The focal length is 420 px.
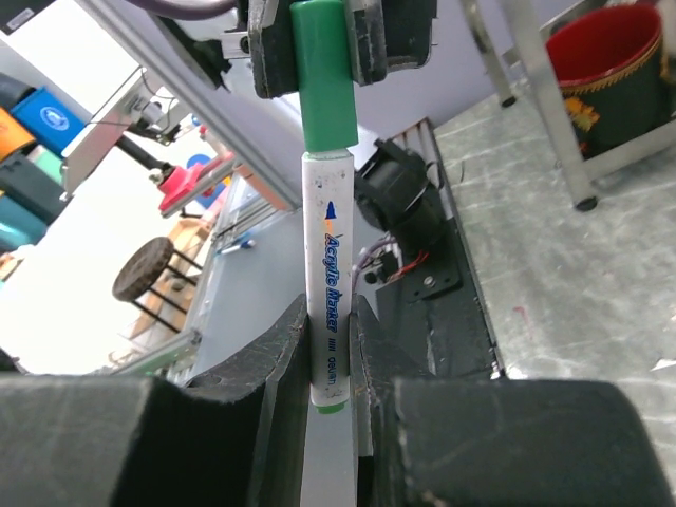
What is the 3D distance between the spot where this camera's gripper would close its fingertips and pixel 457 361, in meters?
0.310

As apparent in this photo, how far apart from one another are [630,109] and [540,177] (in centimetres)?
13.7

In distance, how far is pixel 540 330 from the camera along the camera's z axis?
0.391m

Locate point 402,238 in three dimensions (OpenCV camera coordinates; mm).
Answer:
(71, -17, 521)

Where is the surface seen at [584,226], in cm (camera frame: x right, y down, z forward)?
(24.9, -2.6, 42.9)

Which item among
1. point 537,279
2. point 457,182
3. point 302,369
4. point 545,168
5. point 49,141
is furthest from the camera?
point 49,141

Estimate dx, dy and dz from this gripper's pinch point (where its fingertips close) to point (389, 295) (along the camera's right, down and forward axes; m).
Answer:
(0.061, 0.038, 0.387)

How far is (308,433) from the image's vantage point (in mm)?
481

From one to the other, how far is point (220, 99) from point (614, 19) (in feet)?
1.880

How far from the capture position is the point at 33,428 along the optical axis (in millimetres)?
32

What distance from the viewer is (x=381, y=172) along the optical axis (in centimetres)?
46.1

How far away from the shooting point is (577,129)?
1.339 ft

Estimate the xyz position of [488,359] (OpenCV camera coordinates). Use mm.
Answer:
(139, 105, 402)

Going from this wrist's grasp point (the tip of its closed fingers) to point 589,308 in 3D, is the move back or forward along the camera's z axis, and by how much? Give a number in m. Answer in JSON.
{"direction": "forward", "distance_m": 0.225}

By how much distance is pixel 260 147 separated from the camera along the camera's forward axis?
0.779 m

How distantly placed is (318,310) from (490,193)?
47.5 centimetres

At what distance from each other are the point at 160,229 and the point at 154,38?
2262mm

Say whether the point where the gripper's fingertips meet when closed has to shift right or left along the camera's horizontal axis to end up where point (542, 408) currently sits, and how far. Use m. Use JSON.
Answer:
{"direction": "right", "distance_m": 0.021}

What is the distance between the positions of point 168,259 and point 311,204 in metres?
1.789

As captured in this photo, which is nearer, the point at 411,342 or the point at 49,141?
the point at 411,342

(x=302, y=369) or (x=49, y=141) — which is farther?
(x=49, y=141)

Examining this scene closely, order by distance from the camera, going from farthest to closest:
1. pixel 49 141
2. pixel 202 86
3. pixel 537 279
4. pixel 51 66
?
pixel 49 141, pixel 51 66, pixel 202 86, pixel 537 279

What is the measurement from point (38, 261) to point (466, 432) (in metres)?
2.712

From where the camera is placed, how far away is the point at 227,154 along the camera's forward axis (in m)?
1.309

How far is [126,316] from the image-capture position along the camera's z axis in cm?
234.4

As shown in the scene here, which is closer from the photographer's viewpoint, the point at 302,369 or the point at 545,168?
the point at 302,369

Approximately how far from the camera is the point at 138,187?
8.690 ft
